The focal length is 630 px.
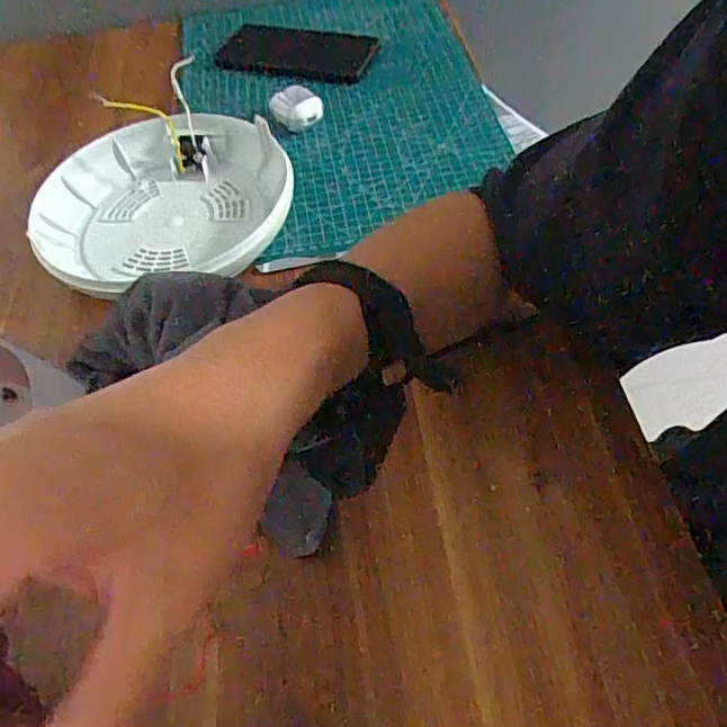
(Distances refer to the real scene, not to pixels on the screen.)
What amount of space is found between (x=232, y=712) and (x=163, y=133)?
45.9 centimetres

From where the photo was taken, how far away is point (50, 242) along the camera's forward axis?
0.49m

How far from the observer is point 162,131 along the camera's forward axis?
0.55 m

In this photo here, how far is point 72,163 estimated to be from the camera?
52.9cm

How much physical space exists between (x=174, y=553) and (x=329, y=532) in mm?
187

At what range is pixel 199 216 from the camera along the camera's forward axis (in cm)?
51.1

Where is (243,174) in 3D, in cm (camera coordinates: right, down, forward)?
(-10.2, -16.1, 53.3)

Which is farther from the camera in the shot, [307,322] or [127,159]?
[127,159]

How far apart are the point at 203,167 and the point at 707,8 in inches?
15.61

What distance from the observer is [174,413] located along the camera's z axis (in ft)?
0.56

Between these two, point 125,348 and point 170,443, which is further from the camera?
point 125,348

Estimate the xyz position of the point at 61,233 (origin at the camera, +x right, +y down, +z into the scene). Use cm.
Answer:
(-24.5, -10.5, 50.7)

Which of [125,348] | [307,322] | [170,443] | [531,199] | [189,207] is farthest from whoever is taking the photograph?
[189,207]

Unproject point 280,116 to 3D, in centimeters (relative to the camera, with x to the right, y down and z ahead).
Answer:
(-7.6, -22.8, 57.8)

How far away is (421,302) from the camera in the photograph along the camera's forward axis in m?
0.37

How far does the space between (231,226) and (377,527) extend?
0.902ft

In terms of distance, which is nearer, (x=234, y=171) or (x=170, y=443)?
(x=170, y=443)

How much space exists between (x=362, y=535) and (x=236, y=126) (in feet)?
1.21

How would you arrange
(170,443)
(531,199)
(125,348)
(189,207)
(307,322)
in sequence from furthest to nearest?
(189,207), (125,348), (531,199), (307,322), (170,443)

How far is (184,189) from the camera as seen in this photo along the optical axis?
1.765 feet

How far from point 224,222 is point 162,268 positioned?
0.06 metres

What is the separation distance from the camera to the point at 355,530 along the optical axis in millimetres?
348

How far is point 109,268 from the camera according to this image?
48.8 cm
